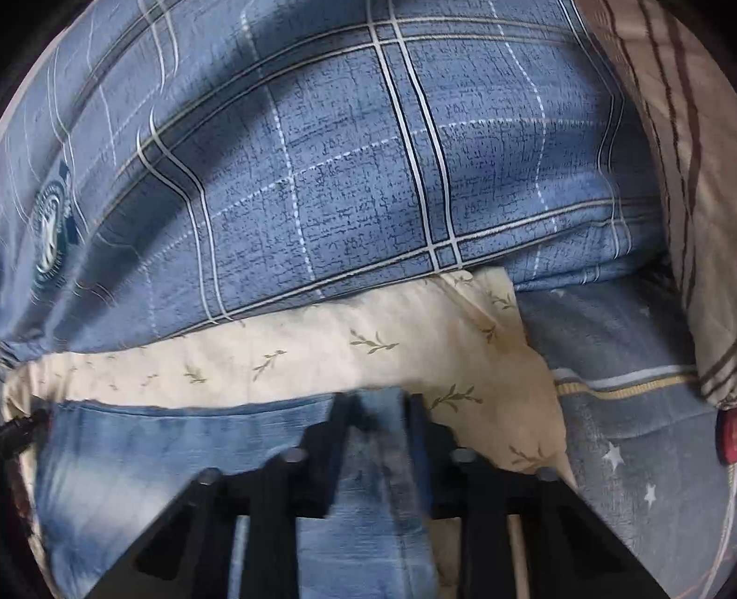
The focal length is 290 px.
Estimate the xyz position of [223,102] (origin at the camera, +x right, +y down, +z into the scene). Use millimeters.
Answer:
(-87, -121, 126)

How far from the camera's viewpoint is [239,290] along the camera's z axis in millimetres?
179

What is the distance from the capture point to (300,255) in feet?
0.546

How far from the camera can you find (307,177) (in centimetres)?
15.3

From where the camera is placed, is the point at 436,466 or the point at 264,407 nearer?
the point at 436,466

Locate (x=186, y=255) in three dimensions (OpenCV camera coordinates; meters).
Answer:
(-0.134, -0.035, 0.180)

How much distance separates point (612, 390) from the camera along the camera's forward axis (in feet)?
0.414

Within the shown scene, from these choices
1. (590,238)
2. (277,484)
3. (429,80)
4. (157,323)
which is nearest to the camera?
(277,484)

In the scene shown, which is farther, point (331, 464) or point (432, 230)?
point (432, 230)

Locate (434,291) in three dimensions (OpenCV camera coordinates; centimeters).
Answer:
(3.8, -0.5, 16.4)

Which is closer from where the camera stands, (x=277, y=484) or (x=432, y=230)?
(x=277, y=484)

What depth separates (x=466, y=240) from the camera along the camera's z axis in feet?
0.528

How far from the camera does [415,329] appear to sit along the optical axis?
15.2cm

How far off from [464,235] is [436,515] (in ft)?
0.473

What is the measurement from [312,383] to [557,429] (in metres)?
0.132

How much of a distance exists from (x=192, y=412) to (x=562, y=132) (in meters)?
0.306

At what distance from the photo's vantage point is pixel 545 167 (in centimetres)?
14.0

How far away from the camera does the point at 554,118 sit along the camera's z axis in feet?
0.398

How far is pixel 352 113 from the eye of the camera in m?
0.138

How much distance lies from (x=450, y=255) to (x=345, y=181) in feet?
0.243

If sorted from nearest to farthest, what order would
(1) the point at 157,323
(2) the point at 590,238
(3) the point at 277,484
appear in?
(3) the point at 277,484, (2) the point at 590,238, (1) the point at 157,323

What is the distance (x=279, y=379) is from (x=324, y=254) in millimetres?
77

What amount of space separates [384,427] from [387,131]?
154 millimetres
